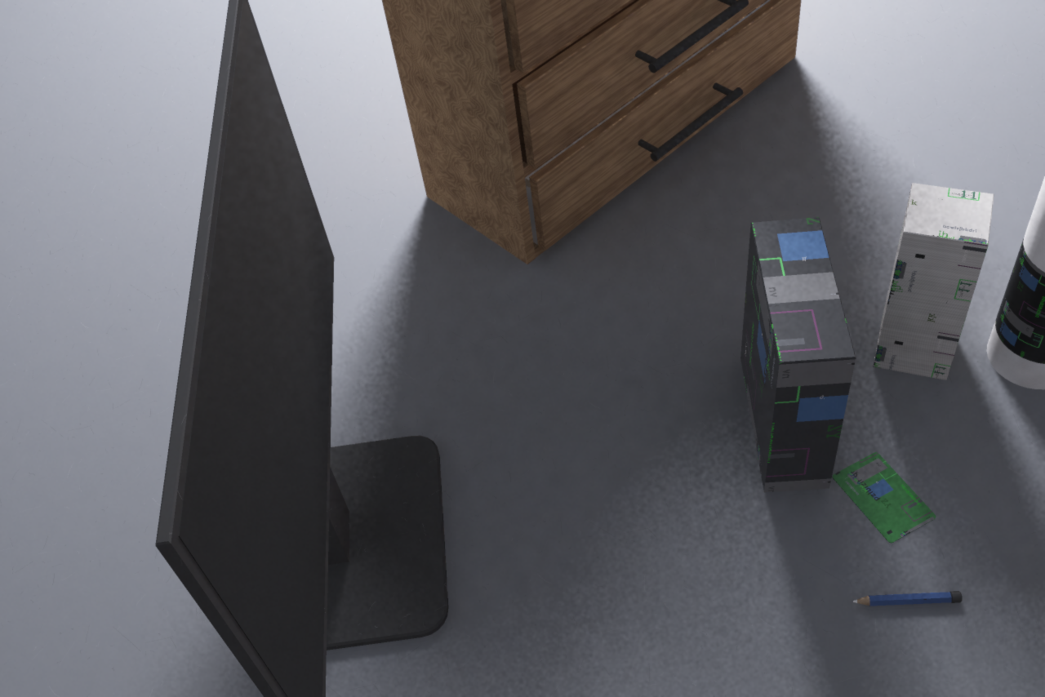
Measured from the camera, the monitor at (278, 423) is 31.9 inches away.
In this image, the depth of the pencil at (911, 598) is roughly 38.0 inches.
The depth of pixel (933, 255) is 39.3 inches.
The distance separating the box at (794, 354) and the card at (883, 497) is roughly 8.7 inches.
